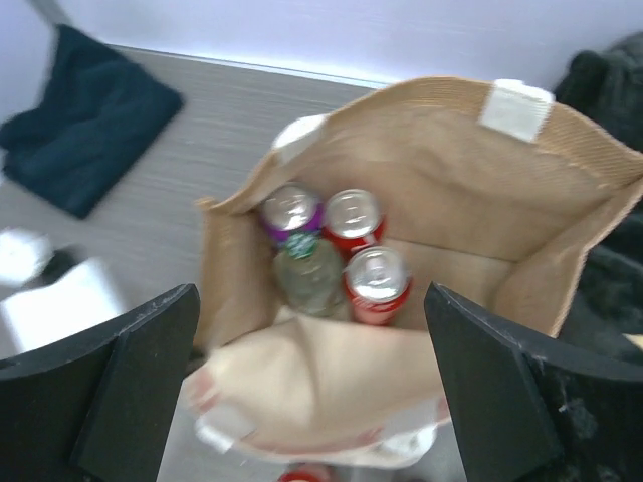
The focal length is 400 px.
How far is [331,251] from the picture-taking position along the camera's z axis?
36.4 cm

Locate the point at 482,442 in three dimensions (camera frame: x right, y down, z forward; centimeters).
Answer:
(4.3, 5.0, 10.0)

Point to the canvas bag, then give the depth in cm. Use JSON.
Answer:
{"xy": [482, 181], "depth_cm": 32.4}

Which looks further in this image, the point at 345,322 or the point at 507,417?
the point at 345,322

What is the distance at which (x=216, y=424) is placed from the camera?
0.30 m

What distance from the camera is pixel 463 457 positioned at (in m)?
0.11

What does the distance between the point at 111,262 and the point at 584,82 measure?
1.932 feet

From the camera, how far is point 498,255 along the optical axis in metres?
0.45

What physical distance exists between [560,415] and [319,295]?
31.3 cm

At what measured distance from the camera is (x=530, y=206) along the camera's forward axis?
32.0 cm

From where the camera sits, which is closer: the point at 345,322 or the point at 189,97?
the point at 345,322

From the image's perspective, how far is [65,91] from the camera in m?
0.58

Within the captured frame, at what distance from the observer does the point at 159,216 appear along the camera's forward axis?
0.54 metres

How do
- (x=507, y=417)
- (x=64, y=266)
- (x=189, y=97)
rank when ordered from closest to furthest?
1. (x=507, y=417)
2. (x=64, y=266)
3. (x=189, y=97)

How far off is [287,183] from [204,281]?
0.15 meters

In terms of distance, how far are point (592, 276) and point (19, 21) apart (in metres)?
0.84

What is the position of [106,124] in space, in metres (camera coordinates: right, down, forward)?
(-0.304, -0.177, 0.569)

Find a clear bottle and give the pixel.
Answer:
(306, 272)

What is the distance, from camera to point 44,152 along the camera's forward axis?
0.56 metres

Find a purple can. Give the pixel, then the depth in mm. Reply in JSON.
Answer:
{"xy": [292, 211], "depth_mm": 394}
